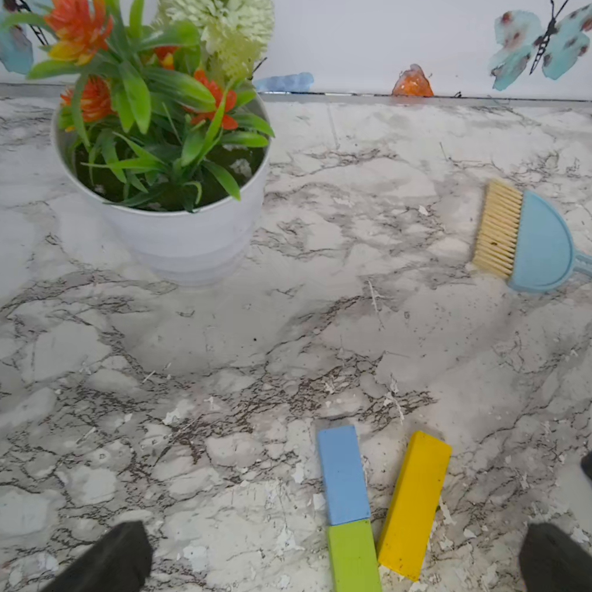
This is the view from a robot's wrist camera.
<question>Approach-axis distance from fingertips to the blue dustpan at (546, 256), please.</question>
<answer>Something like 323 millimeters.</answer>
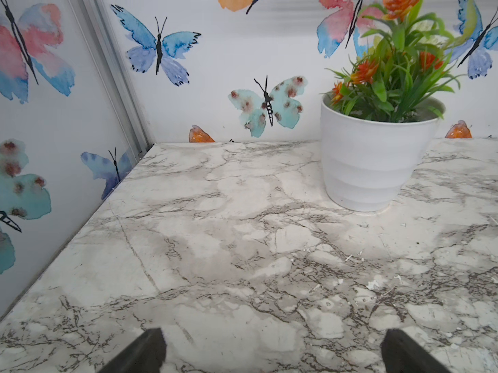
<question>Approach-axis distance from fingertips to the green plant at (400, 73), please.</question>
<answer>Something like 162 millimeters.</answer>
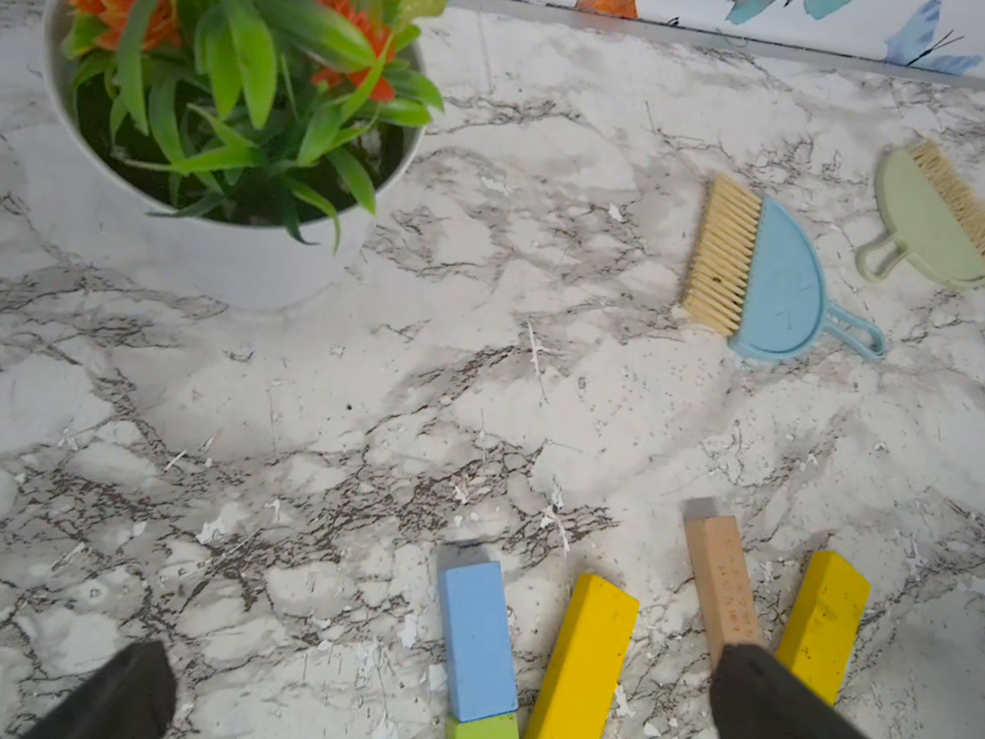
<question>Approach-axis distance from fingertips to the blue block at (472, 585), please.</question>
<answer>Something like 130 millimeters.</answer>
